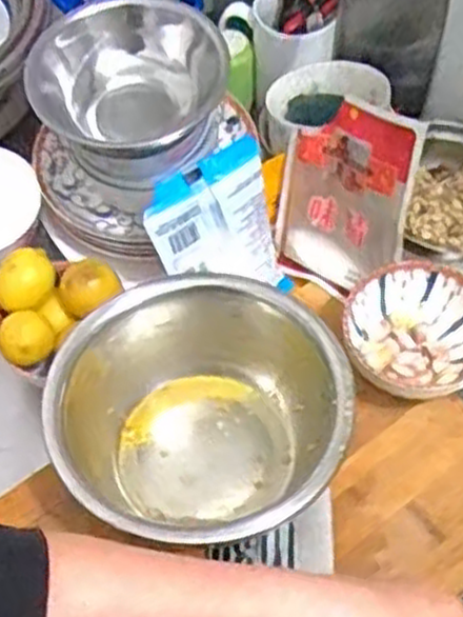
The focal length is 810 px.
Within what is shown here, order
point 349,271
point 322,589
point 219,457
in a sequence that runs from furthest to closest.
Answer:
1. point 349,271
2. point 219,457
3. point 322,589

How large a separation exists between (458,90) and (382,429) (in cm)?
31.2

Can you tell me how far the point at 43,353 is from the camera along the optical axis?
0.65 m

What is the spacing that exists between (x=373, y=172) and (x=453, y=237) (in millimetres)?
101

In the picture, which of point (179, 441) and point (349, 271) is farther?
point (349, 271)

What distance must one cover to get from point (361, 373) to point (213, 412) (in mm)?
124

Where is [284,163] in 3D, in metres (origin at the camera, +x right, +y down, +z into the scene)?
(0.045, -0.122, 0.724)

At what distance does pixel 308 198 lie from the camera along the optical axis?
71.3cm

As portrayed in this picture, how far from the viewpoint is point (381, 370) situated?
65.4cm

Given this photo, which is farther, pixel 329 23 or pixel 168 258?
pixel 329 23

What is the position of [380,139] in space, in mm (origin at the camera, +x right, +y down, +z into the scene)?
(113, -127, 647)

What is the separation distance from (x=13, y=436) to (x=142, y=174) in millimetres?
248

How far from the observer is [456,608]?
16.05 inches

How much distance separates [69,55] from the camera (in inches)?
26.25

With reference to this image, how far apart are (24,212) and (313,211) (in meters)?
0.26

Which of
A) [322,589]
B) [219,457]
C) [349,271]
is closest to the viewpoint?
[322,589]

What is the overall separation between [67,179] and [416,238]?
0.32 metres

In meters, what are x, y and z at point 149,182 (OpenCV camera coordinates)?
(-0.067, -0.101, 0.682)

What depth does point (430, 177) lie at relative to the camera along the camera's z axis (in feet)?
2.48

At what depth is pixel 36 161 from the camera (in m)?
0.77

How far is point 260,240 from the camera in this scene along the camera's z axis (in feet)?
2.35

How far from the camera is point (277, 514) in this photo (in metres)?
0.52

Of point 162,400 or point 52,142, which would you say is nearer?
point 162,400
